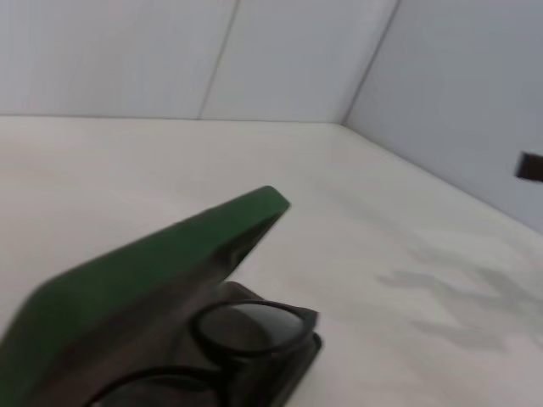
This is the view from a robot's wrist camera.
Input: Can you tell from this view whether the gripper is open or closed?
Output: No, too little of it is visible
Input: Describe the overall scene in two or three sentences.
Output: A green case with a dark interior stands open at the lower left of a pale surface, with dark-rimmed glasses in it. Pale grey panelled walls rise behind and to the right. A small dark object pokes in at the right edge, and a soft shadow falls on the surface below it.
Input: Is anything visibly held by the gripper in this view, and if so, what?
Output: Nothing visibly held
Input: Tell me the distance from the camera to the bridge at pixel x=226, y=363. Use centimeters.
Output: Looks like 23.1 centimetres.
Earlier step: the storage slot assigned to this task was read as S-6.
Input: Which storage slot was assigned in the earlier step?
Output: S-6
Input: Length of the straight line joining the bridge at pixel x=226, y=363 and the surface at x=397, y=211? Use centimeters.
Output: ~40.0 centimetres
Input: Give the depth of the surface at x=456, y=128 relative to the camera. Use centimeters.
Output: Its depth is about 79.5 centimetres.
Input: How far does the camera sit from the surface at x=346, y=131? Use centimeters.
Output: 86.2 centimetres or so.
